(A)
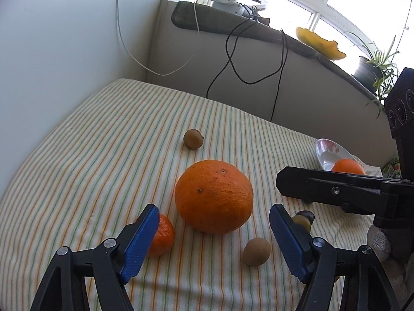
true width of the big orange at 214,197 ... 6.8 centimetres
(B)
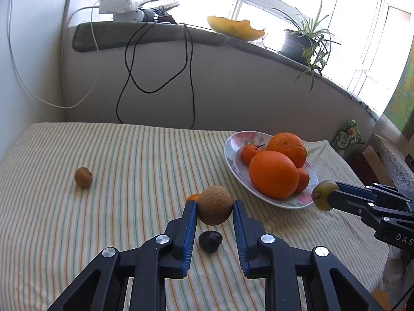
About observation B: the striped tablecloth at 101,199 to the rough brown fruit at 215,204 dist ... 15.8 centimetres
